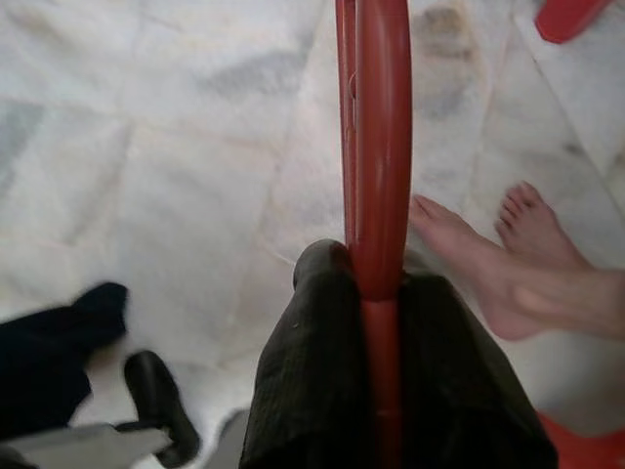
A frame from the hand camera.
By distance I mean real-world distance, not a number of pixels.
how far between the spot at pixel (389,92) and the spot at pixel (204,416) Answer: 0.683 metres
I need the depth offset of the spot at pixel (202,176) relative to the spot at pixel (389,92), please. Answer: 0.620 metres
How much deeper does the spot at pixel (471,43) sit in the image than the spot at pixel (357,264)? Answer: 0.606 metres
Identify whichever of the spot at pixel (394,129) and the spot at pixel (441,60) lies farther from the camera. Answer: the spot at pixel (441,60)
Say how far the spot at pixel (202,176) is from the spot at pixel (394,129). Answer: 0.657 metres
